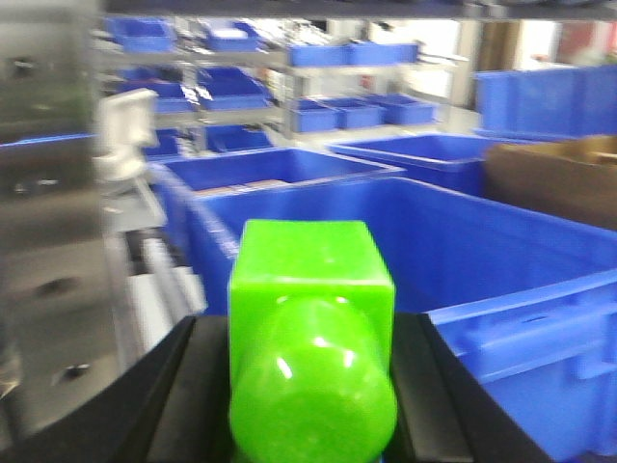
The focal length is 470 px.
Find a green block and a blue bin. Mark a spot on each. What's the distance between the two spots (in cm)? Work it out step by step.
Green block: at (311, 288), depth ≈ 8.6 cm
Blue bin: at (515, 284), depth ≈ 51.5 cm
Gap in the image plane ≈ 24.2 cm
Depth gap = 51.5 - 8.6 = 42.9 cm
Straight-line distance = √(gap in the image plane² + depth gap²) = √(24.2² + 42.9²) = 49.3 cm
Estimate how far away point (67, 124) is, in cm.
19.8
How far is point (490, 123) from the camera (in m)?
1.244
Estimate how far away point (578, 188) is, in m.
0.622
